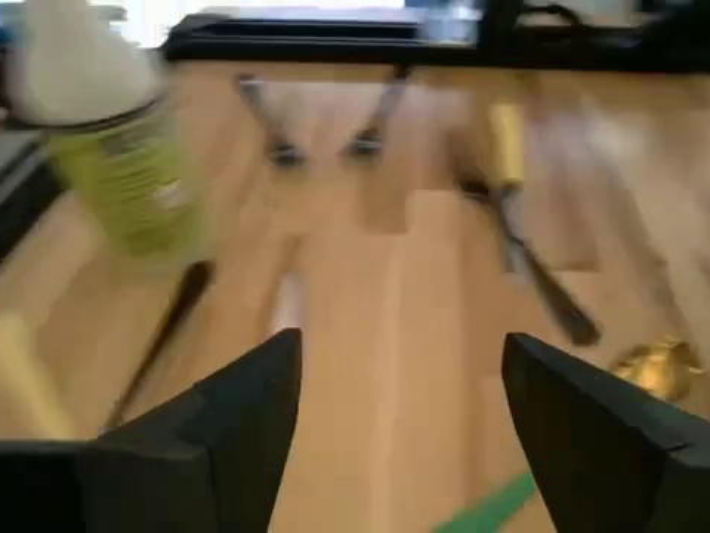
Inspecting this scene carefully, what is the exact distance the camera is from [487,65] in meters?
0.502

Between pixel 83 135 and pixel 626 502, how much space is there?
274 mm

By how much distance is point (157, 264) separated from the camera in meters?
0.315

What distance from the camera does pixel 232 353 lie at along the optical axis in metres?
0.270

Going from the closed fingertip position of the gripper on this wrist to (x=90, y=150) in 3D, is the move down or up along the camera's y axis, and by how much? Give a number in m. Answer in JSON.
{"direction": "up", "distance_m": 0.081}

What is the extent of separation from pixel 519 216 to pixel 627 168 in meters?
0.112

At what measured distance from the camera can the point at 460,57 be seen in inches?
19.91

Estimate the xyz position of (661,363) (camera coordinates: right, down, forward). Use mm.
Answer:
(163, 51, 249)

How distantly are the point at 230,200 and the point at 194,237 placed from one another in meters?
0.055

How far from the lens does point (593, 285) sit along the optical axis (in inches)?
11.60

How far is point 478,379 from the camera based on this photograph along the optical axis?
0.252m

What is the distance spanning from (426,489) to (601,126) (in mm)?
350

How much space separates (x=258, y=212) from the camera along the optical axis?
0.353m

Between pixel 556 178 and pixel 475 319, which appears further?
pixel 556 178

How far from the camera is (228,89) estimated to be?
48.5 centimetres

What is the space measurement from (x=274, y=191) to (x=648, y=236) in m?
0.269

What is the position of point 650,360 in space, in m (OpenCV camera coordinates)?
(0.158, 0.050, 0.251)

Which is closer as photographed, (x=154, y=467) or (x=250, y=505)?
(x=154, y=467)

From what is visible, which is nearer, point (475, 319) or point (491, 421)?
point (491, 421)

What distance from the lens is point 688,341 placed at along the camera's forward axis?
26.4 centimetres

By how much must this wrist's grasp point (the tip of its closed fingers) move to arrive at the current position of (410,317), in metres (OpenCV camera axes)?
(0.021, 0.010, 0.174)

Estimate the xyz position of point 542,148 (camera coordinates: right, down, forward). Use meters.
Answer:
(0.155, -0.098, 0.395)

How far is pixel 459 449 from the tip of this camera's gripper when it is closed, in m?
0.142

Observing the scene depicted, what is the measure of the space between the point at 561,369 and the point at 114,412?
0.236 meters

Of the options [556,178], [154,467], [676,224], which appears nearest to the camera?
[154,467]

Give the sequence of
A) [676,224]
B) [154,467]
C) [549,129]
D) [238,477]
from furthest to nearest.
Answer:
[549,129]
[676,224]
[238,477]
[154,467]

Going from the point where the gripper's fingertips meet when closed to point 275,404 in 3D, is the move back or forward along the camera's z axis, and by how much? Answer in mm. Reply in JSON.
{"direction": "back", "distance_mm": 27}
